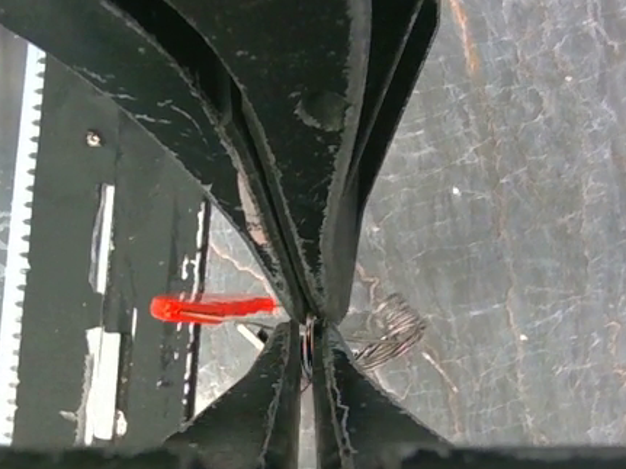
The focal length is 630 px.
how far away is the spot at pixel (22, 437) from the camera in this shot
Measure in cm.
Around 40.4 cm
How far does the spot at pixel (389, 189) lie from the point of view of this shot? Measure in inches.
Around 16.4 in
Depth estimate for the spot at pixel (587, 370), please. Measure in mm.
Around 407 mm
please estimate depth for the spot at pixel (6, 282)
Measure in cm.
Around 41.1 cm
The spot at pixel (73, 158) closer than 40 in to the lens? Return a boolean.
True
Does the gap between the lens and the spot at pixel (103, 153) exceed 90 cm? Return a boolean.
False
